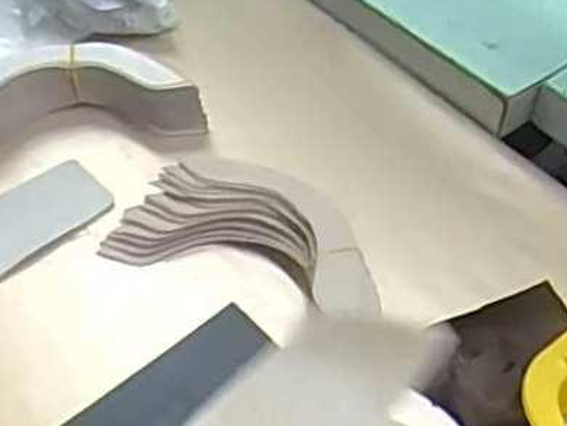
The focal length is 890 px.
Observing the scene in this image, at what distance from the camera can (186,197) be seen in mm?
540

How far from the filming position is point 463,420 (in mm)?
466

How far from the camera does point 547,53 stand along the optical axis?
2.098 ft

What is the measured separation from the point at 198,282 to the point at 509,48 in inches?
11.55

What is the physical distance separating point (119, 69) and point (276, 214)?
156mm

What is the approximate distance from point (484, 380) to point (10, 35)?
0.43 metres

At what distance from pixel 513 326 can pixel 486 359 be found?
0.03m

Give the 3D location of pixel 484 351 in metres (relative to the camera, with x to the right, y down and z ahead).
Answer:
(0.109, 0.075, 0.487)

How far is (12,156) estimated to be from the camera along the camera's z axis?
0.58 m

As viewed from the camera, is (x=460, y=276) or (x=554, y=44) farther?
(x=554, y=44)

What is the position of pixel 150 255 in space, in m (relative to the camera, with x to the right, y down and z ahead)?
(-0.081, 0.026, 0.539)

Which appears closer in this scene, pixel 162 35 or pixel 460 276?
pixel 460 276

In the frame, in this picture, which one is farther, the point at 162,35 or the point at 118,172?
the point at 162,35

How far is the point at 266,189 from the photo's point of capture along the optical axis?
53.8 cm

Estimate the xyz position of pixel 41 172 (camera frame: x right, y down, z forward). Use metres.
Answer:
(-0.158, -0.027, 0.573)

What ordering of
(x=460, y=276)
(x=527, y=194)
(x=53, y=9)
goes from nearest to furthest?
(x=460, y=276) → (x=527, y=194) → (x=53, y=9)

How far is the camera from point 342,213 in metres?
0.56

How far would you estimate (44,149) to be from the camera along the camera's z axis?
23.03 inches

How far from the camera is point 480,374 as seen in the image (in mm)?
481

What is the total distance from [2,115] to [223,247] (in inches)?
7.18

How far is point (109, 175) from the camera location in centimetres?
56.9

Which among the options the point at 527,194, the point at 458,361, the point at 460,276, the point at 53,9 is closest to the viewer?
the point at 458,361

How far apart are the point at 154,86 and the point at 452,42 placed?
218 millimetres
